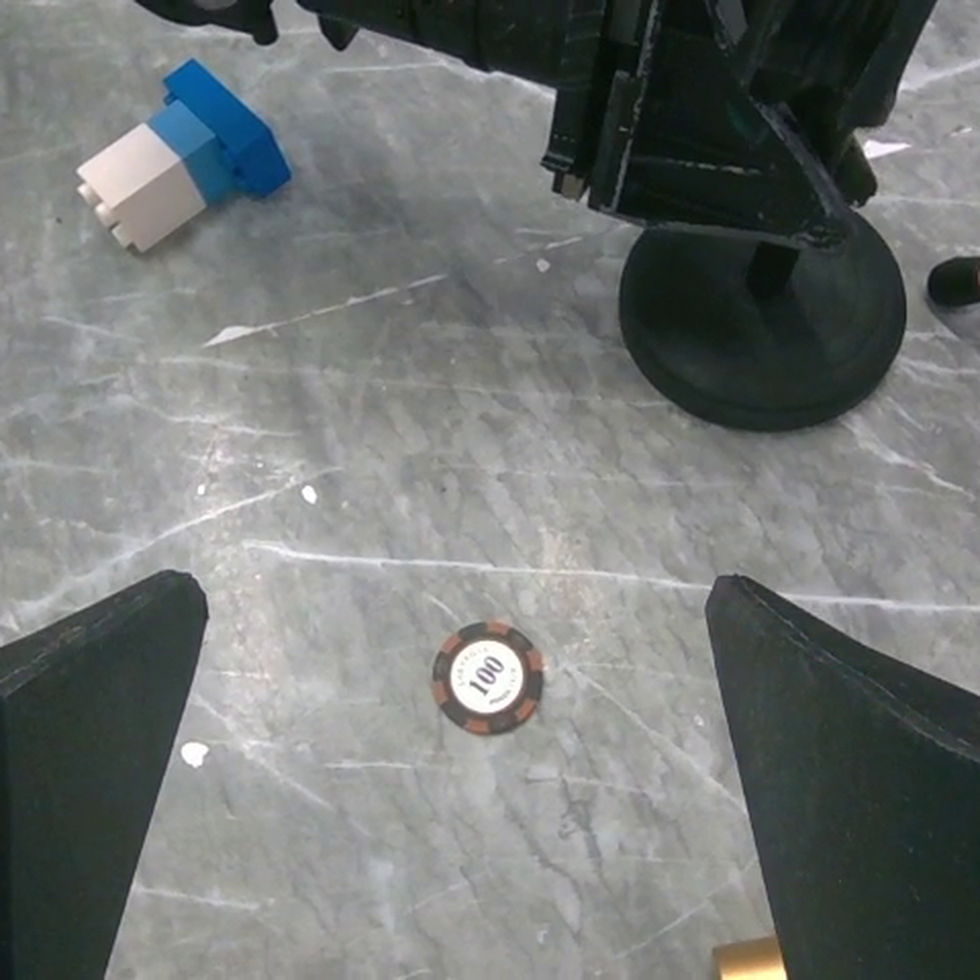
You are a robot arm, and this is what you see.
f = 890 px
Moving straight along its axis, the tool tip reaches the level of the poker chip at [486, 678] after 0.071 m.
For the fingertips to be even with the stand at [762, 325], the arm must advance 0.191 m.
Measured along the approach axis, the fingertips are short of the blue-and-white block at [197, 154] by 0.286 m.
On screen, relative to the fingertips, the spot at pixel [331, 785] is lower.
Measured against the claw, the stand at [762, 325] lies right.
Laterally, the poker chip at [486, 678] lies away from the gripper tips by 0.007 m right.
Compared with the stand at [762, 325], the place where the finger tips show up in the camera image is lower.
